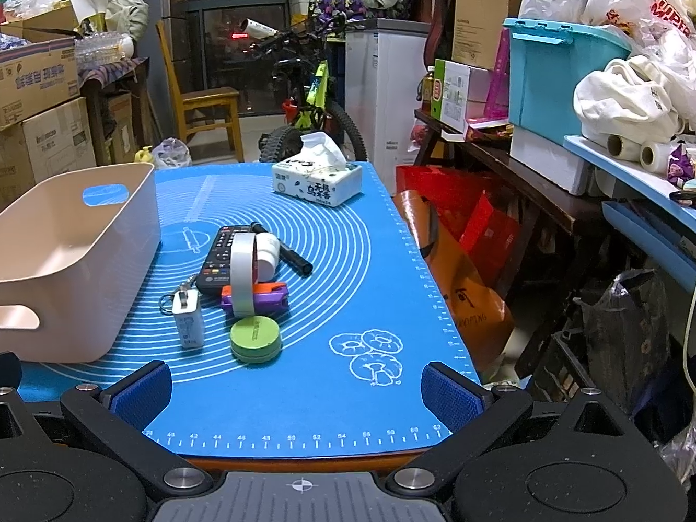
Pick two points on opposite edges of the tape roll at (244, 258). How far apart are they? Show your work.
Physical span ≈ 8.3 cm
Edge pixels: (243, 232), (243, 317)
Apparent span = 317 - 232 = 85 px
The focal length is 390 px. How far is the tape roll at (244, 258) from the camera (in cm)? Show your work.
Depth = focal length · physical span / apparent span = 390 · 8.3 / 85 = 38.1 cm
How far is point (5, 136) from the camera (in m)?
0.873
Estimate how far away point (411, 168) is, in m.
1.296
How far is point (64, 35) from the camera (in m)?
1.007
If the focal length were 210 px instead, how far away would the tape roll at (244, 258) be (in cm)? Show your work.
Depth = focal length · physical span / apparent span = 210 · 8.3 / 85 = 20.5 cm
